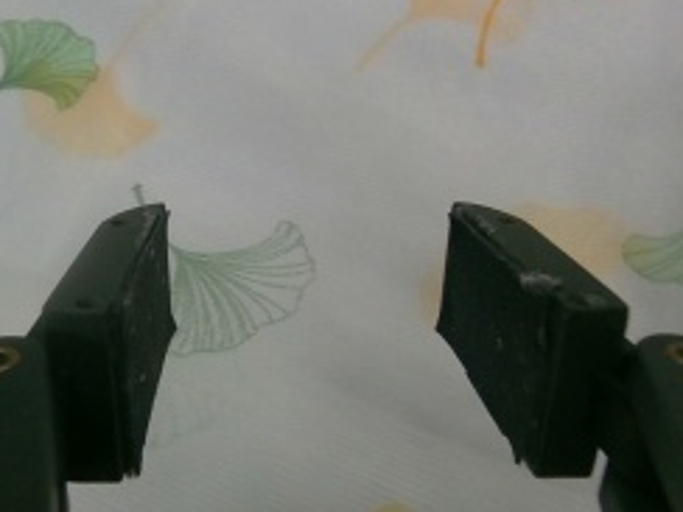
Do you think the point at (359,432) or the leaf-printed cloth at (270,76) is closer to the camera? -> the point at (359,432)
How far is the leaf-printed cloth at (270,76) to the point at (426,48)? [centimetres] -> 4.8 centimetres
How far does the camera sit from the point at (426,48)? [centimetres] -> 18.5 centimetres
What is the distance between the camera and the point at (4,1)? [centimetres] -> 20.7 centimetres
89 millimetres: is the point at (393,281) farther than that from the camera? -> yes
